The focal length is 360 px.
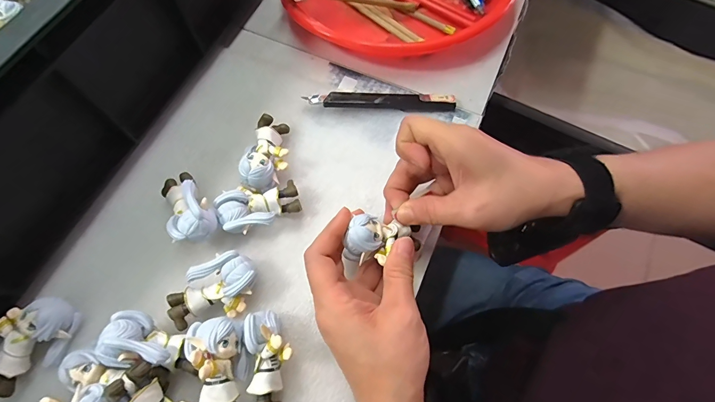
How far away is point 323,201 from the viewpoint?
0.975 ft

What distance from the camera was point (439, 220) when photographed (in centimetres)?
23.6

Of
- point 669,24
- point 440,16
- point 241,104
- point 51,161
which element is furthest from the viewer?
point 669,24

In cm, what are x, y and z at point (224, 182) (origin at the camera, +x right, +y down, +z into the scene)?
(-11.6, -1.6, 30.8)

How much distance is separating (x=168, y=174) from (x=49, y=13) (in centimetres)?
13.5

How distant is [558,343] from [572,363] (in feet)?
0.149

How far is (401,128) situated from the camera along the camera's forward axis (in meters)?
0.239

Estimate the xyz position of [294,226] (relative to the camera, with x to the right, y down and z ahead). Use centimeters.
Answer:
(-5.1, 2.0, 28.7)

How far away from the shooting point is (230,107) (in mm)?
327

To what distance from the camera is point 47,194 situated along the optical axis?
26.7cm

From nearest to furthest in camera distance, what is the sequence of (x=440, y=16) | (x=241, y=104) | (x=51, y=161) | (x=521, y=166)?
1. (x=521, y=166)
2. (x=51, y=161)
3. (x=241, y=104)
4. (x=440, y=16)

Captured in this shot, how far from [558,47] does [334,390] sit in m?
0.742

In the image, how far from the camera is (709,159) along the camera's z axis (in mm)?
237

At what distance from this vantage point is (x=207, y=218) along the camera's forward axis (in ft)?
0.845

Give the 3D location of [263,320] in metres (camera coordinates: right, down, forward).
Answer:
(-0.062, 0.079, 0.237)

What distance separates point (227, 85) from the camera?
13.08 inches

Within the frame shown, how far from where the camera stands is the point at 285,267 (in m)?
0.275

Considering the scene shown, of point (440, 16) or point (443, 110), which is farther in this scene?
point (440, 16)

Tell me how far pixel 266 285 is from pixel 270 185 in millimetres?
80

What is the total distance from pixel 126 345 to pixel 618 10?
0.905 m

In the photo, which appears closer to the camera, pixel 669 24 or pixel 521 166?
pixel 521 166

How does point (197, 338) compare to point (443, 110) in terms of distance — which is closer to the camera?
point (197, 338)

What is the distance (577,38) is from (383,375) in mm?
778
